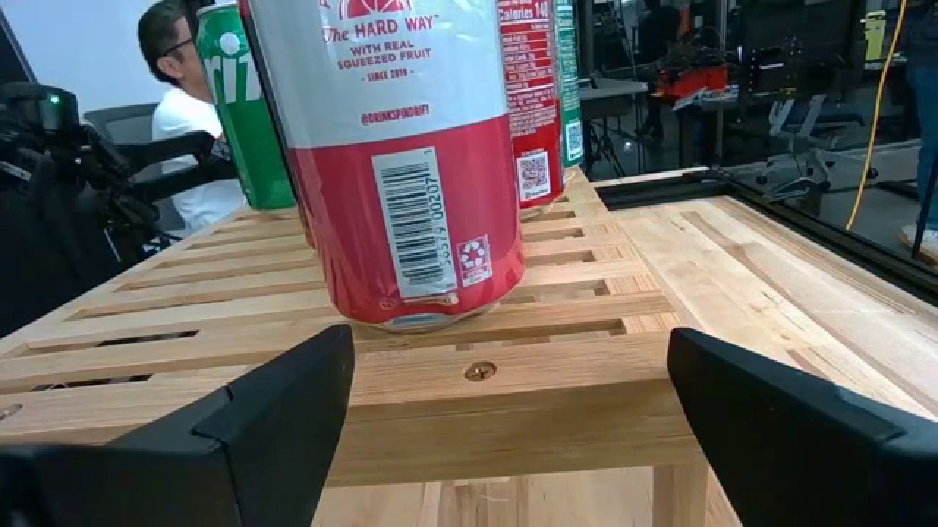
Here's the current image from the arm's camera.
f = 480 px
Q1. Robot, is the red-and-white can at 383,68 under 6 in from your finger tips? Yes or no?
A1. yes

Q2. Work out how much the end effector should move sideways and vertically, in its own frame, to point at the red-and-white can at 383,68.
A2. left by 1.3 in, then up by 2.4 in

